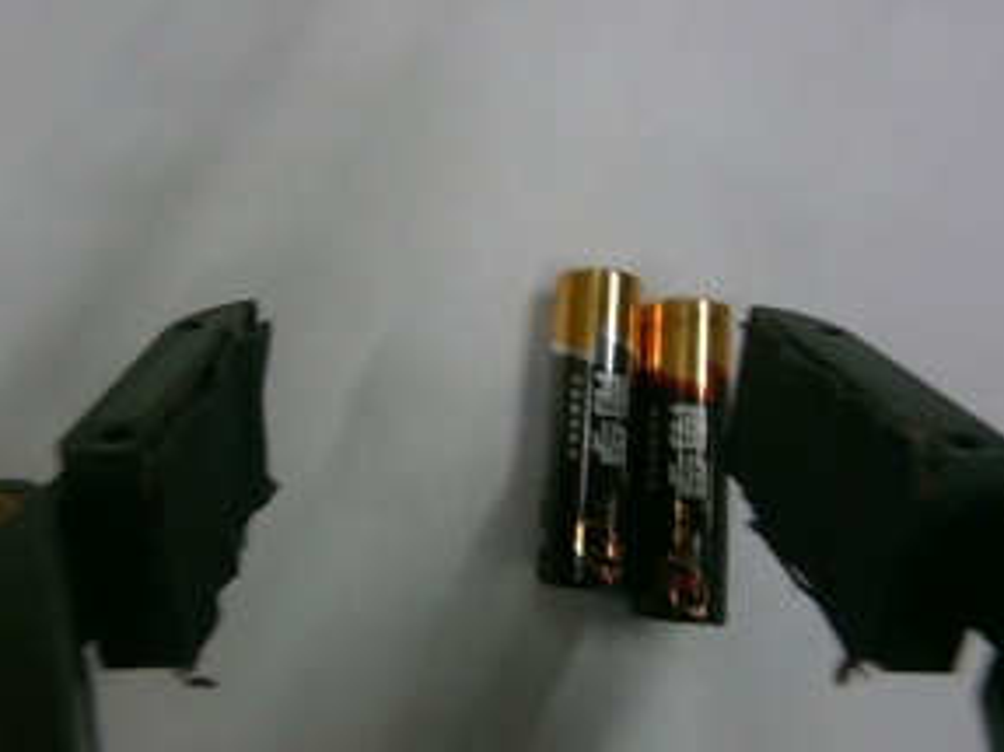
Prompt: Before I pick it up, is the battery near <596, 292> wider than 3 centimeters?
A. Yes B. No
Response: B.

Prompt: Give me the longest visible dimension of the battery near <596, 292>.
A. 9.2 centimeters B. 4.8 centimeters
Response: B.

